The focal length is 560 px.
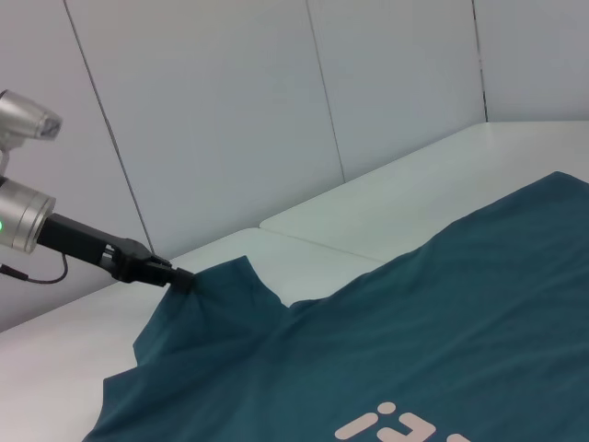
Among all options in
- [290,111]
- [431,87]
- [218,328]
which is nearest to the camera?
[218,328]

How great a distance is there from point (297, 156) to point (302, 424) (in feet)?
2.166

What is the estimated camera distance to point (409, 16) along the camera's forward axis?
108.6 cm

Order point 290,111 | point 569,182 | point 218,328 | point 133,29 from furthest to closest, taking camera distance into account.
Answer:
point 290,111 > point 133,29 > point 569,182 > point 218,328

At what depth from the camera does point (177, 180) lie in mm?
914

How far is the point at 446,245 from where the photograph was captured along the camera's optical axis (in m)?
0.655

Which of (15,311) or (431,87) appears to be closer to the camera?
(15,311)

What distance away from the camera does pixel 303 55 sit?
988 mm

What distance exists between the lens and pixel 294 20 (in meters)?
0.969

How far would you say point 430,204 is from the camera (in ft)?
2.686

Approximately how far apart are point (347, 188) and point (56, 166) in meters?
0.487

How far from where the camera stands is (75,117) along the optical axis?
2.687ft

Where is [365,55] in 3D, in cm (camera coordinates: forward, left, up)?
(105.3, -12.4, 31.4)

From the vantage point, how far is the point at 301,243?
0.807 metres

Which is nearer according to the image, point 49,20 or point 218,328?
point 218,328

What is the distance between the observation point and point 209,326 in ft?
1.826

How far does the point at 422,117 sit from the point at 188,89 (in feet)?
1.641

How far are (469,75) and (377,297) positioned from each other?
783mm

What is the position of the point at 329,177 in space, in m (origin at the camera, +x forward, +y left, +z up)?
(1.063, -0.057, 0.086)

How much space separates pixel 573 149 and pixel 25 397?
2.725ft

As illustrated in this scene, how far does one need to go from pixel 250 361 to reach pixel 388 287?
0.535ft

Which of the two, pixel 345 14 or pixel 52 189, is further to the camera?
pixel 345 14

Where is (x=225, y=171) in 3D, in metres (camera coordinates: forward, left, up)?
(0.953, 0.129, 0.087)
